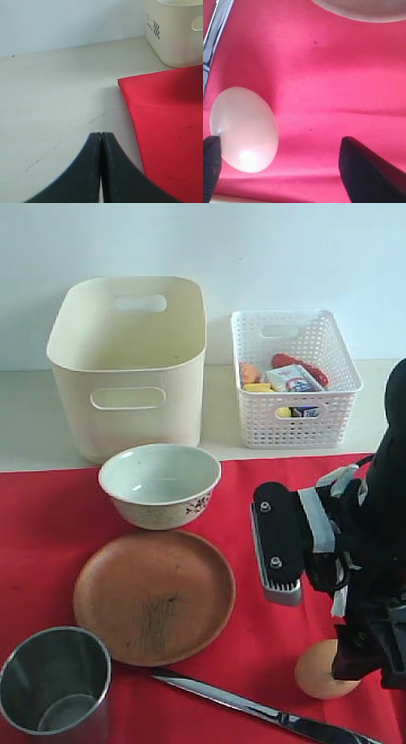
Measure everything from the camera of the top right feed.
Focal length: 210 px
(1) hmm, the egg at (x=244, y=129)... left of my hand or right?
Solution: left
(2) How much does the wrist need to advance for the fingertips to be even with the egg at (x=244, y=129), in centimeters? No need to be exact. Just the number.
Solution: 1
